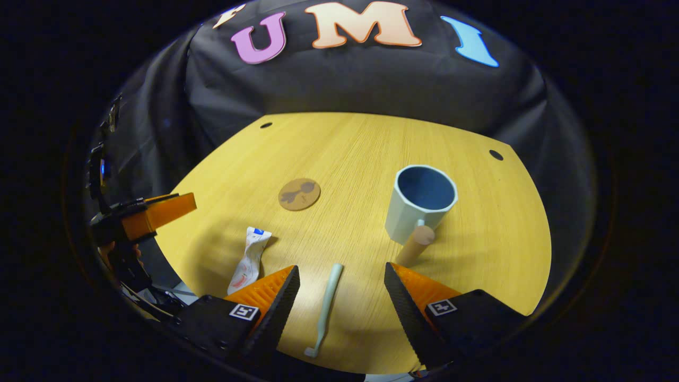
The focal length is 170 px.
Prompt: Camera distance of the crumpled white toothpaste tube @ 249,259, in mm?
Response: Around 198 millimeters.

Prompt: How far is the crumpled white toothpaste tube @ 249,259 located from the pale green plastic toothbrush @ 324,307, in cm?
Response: Roughly 12.5 centimeters.

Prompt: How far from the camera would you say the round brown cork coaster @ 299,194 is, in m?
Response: About 0.312 meters from the camera.

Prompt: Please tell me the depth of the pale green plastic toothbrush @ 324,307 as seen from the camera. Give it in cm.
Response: 16.7 centimeters or so.

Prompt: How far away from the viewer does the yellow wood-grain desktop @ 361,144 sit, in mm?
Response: Looks like 415 millimeters.

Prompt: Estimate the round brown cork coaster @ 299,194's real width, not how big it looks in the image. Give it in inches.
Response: roughly 3.3 inches

